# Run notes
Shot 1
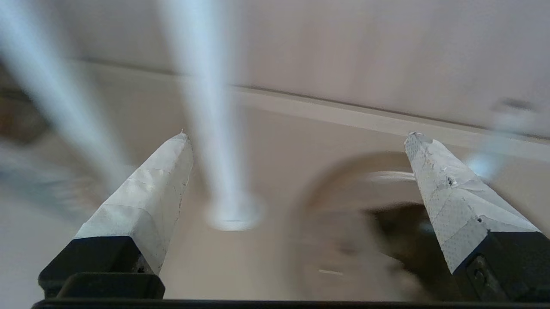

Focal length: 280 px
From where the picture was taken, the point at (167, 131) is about 416 mm away.
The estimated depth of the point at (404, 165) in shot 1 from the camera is 387 mm.
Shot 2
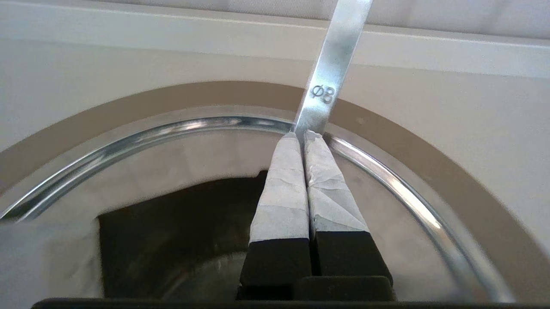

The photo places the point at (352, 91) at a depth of 237 mm.
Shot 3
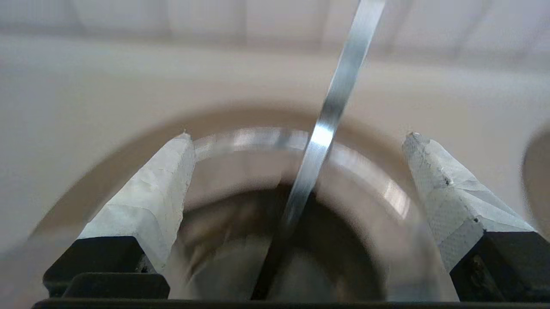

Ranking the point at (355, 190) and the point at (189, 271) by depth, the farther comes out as the point at (355, 190).
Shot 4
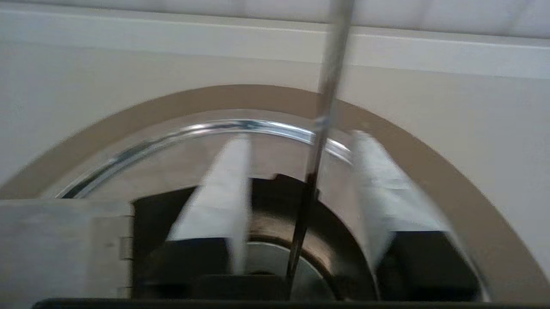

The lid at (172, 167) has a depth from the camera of 179 mm.
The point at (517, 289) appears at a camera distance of 140 mm.
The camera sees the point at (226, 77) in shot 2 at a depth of 224 mm.
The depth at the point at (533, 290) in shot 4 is 140 mm.
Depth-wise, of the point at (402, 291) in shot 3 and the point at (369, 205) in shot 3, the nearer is the point at (402, 291) in shot 3.
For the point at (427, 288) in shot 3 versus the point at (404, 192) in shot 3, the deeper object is the point at (404, 192) in shot 3.
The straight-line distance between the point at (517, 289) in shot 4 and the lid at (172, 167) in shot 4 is 202 mm.
